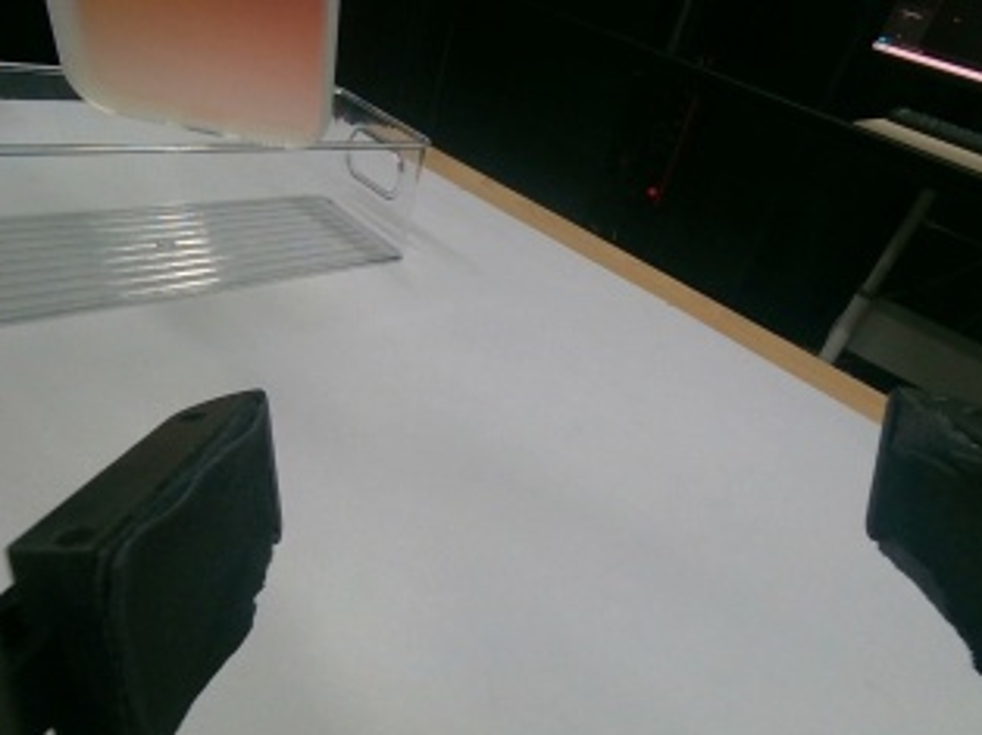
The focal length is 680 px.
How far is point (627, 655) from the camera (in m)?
0.222
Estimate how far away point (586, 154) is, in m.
1.701
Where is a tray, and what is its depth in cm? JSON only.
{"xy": [120, 248], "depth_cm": 33.3}
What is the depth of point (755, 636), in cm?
24.4
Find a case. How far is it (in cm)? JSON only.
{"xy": [204, 54], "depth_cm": 18.6}
